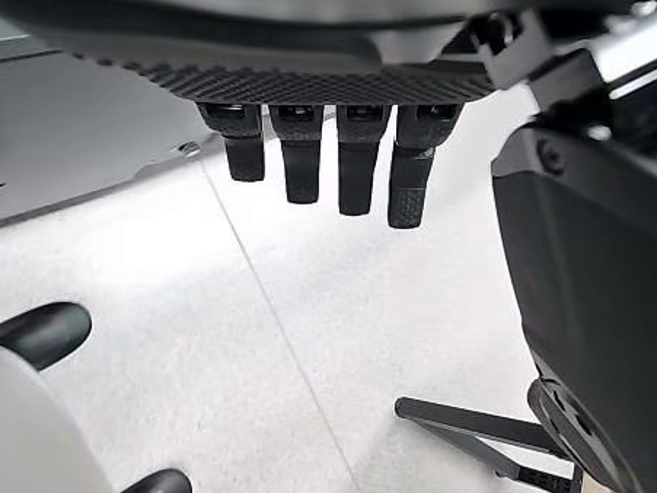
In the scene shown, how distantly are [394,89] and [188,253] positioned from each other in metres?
0.565

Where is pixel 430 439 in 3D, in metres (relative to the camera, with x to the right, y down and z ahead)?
(0.176, 0.333, 0.774)

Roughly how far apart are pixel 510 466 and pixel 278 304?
0.469 meters

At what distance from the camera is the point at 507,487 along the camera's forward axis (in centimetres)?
85.1

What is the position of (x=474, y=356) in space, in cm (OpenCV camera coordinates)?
(28.2, 21.2, 86.5)

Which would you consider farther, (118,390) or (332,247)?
(332,247)

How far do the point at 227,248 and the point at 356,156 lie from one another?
511mm

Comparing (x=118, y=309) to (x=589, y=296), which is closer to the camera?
(x=589, y=296)

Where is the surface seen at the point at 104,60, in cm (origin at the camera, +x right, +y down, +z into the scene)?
(-3.2, -2.6, 6.1)

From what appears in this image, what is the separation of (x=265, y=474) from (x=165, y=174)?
17.26 inches

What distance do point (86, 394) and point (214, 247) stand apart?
239mm

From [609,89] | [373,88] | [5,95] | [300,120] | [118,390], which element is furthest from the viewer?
[118,390]

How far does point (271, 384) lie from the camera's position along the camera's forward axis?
2.106ft

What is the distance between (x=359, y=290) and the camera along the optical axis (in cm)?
74.7

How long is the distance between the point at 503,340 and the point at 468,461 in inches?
9.74

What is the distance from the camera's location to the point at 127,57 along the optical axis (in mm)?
60

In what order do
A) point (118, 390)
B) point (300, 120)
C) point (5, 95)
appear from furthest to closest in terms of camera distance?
point (118, 390) → point (5, 95) → point (300, 120)

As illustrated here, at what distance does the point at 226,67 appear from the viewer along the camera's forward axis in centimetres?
6.3

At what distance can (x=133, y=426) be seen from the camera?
1.775ft

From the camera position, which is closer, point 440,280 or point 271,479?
point 271,479

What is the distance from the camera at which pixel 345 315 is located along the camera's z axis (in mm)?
727

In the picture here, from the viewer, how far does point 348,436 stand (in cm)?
69.3

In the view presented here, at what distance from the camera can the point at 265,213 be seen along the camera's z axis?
679mm
